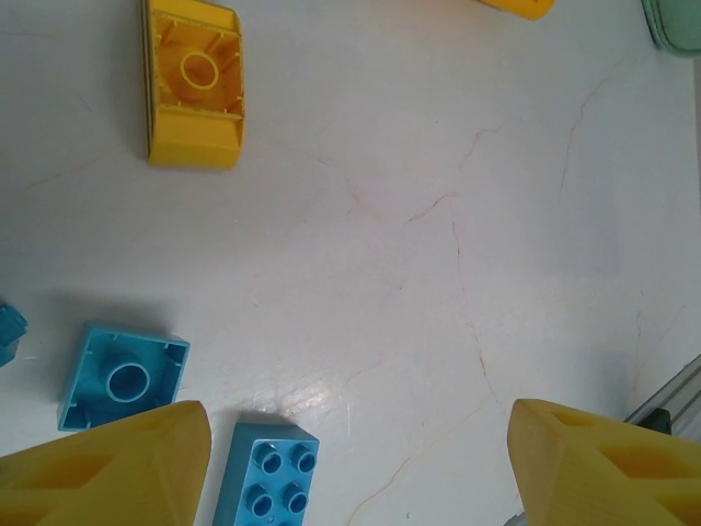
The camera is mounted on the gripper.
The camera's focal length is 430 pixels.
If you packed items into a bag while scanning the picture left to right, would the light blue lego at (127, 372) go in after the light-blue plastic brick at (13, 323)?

yes

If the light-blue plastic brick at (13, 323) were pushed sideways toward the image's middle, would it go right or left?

right

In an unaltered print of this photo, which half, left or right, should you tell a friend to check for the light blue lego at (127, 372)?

left

